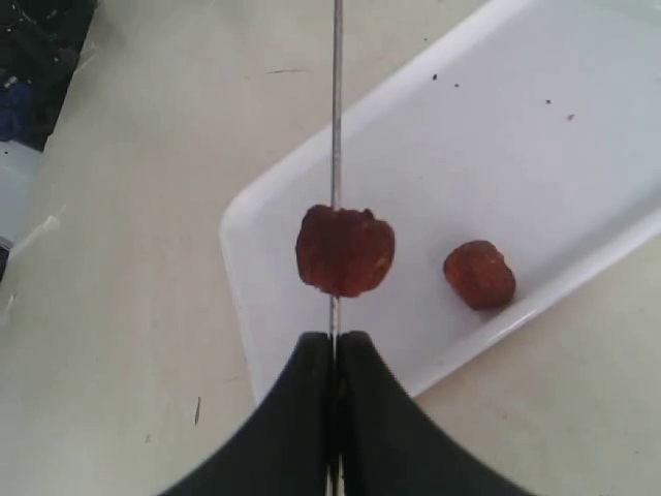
[request] Pick the nearer of pixel (x=210, y=37) and pixel (x=115, y=47).
[reply] pixel (x=210, y=37)
[request] how far away is pixel (x=553, y=420) from the camera in this shot
[cm] A rough figure will do. Number only.
[reply] 16
[request] Which would the camera see as farther away: pixel (x=564, y=101) or pixel (x=352, y=278)?
[reply] pixel (x=564, y=101)
